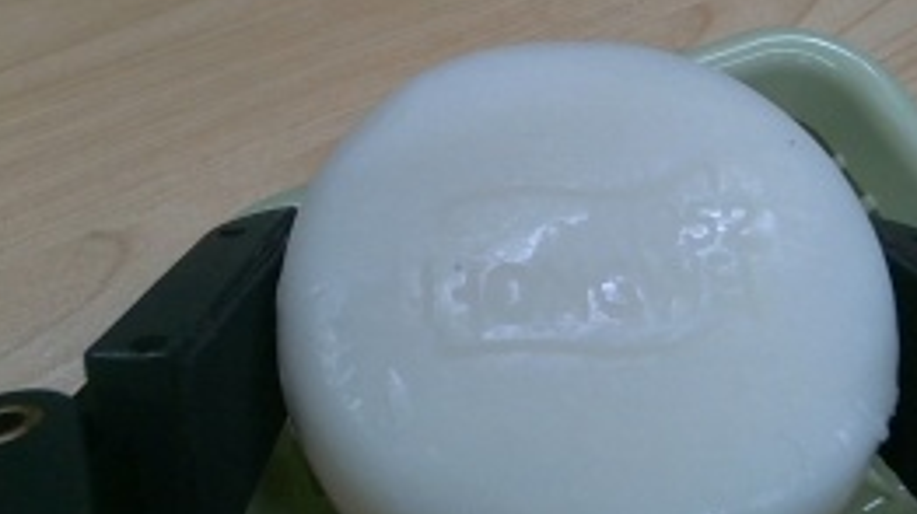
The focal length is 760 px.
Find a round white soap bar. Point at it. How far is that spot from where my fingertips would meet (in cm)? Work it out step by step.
Where the fingertips would meet: pixel (555, 267), depth ≈ 11.4 cm
Round white soap bar: pixel (589, 330), depth ≈ 7.2 cm
Forward = object depth − fingertip depth = 7.2 − 11.4 = -4.2 cm
Right of the fingertips ≈ 0.0 cm
Down from the fingertips ≈ 0.3 cm
Total distance = √(forward² + right² + down²) = √((-4.2)² + 0.0² + 0.3²) = 4.2 cm
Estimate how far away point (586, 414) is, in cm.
6.9
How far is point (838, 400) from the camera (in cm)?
7.2
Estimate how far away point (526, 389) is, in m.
0.070
